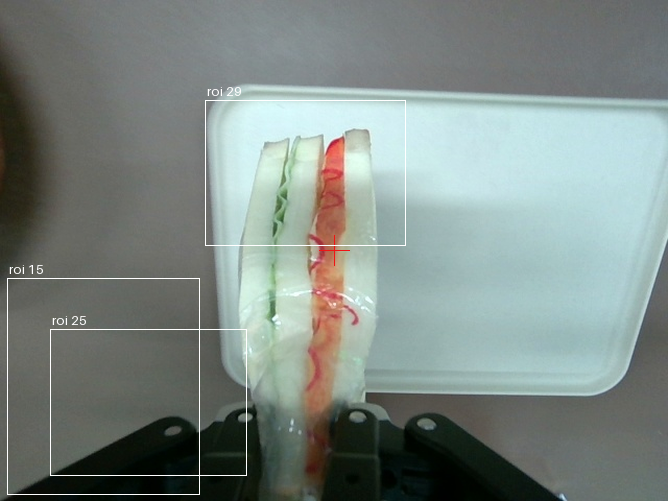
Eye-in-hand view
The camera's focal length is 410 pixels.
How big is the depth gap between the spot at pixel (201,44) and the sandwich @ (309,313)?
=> About 167 millimetres.
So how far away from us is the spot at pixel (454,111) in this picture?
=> About 312 millimetres.
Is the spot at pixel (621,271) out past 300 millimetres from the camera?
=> Yes.
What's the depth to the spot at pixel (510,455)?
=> About 420 millimetres.
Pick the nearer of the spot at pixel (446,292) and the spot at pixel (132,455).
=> The spot at pixel (132,455).
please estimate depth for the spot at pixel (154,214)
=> About 338 millimetres.
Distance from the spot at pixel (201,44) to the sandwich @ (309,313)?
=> About 259 millimetres.
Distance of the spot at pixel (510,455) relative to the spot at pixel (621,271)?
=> About 217 millimetres.
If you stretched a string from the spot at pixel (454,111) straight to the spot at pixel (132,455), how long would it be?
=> About 302 millimetres.
